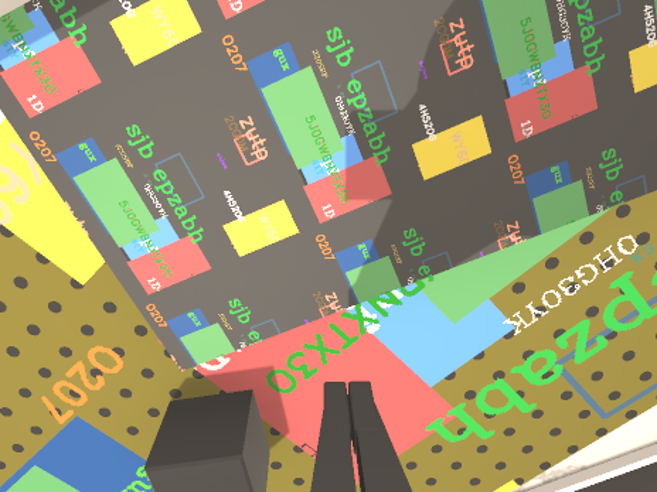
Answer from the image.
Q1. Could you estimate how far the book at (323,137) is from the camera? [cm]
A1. About 14 cm from the camera.

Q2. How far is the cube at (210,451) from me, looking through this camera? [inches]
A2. Close to 6 in.

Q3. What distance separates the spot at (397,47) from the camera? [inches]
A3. Somewhere near 5 in.

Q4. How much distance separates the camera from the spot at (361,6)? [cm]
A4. Somewhere near 13 cm.

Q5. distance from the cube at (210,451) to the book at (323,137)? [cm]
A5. It comes to 12 cm.

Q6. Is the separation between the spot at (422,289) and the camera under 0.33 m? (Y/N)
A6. Y

